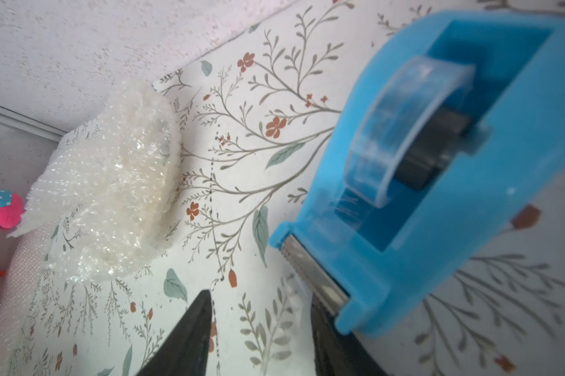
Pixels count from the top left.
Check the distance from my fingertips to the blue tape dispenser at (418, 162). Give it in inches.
3.1
